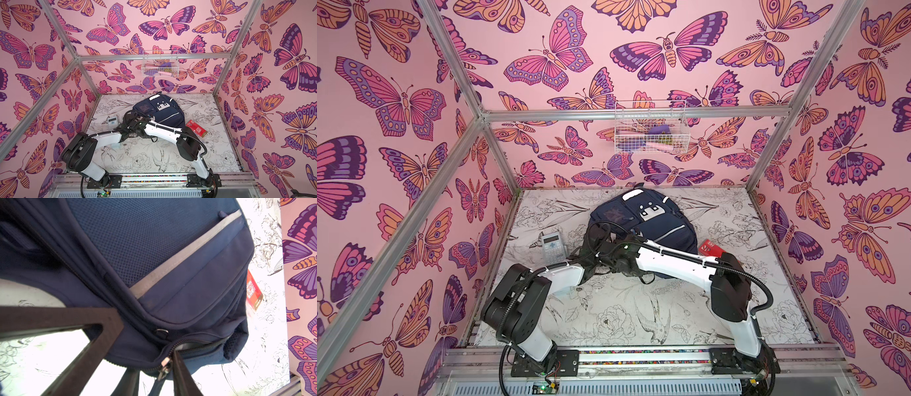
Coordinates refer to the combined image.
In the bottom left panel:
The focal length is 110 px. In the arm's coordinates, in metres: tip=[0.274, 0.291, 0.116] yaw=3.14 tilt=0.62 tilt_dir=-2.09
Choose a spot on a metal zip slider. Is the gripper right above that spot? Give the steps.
Metal zip slider: at (164, 363)
Where the gripper would land: (154, 358)
Error right in the picture: about 0.003 m
Error up in the picture: about 0.001 m
Picture right, in the arm's axes = (cos(yaw), sin(yaw)) = (cos(3.14), sin(3.14)) = (-1.000, 0.002)
Picture up, in the arm's axes = (-sin(yaw), cos(yaw)) = (-0.002, -1.000)
Move = error right * picture right + error up * picture up = 0.003 * (-1.000, 0.002) + 0.001 * (-0.002, -1.000) = (-0.003, -0.001) m
Goal = tip + move = (0.274, 0.291) + (-0.003, -0.001) = (0.271, 0.290) m
Distance to move = sqrt((-0.003)^2 + (-0.001)^2) = 0.003 m
Lined up (within 0.02 m)? 0.003 < 0.02, so yes
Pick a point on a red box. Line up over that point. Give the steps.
Red box: at (253, 290)
Where the gripper would land: (154, 358)
Error right in the picture: about 0.334 m
Error up in the picture: about 0.074 m
Picture right, in the arm's axes = (cos(yaw), sin(yaw)) = (cos(3.14), sin(3.14)) = (-1.000, 0.002)
Picture up, in the arm's axes = (-sin(yaw), cos(yaw)) = (-0.002, -1.000)
Move = error right * picture right + error up * picture up = 0.334 * (-1.000, 0.002) + 0.074 * (-0.002, -1.000) = (-0.334, -0.073) m
Goal = tip + move = (0.274, 0.291) + (-0.334, -0.073) = (-0.060, 0.218) m
Distance to move = sqrt((-0.334)^2 + (-0.073)^2) = 0.342 m
Lined up before moving (within 0.02 m)? 0.342 >= 0.02, so no
